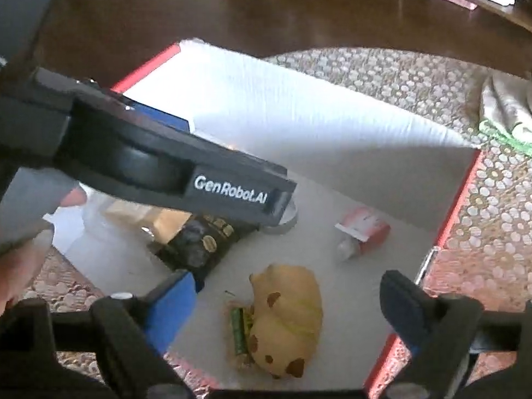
- breadth of the toy at x=287, y=309: 5 cm
- camera-to-toy at x=287, y=309 distance: 25 cm
